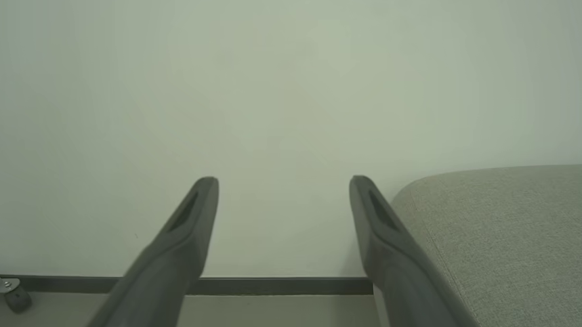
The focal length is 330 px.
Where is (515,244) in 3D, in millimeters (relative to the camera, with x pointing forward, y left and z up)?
(319, -227, -82)

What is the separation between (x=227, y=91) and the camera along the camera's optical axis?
53.8cm

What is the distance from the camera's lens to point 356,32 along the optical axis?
48.3cm

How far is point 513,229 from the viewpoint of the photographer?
0.340 metres

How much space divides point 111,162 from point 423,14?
577 mm

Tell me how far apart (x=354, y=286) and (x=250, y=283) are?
0.224m

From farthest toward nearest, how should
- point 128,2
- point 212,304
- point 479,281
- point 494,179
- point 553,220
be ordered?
point 212,304 → point 128,2 → point 494,179 → point 553,220 → point 479,281

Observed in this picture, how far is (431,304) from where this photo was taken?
6.2cm

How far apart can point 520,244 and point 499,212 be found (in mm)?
59

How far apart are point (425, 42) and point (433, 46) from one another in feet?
0.048

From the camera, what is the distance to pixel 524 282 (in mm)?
280

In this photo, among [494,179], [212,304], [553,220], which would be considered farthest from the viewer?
[212,304]

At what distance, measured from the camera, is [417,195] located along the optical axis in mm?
466

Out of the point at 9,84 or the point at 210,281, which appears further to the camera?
the point at 210,281

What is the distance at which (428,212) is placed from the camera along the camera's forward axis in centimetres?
41.8

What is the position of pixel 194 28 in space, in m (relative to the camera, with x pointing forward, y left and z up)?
(0.505, 0.145, 0.204)

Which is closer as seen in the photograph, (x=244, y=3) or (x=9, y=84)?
(x=244, y=3)

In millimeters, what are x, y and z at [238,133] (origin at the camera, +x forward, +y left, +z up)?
(566, 89, 51)

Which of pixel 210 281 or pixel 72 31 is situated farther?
pixel 210 281

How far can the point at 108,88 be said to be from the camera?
555mm

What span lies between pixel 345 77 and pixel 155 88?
1.010 feet

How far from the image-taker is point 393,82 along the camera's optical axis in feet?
1.659

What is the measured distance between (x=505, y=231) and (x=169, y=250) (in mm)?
370
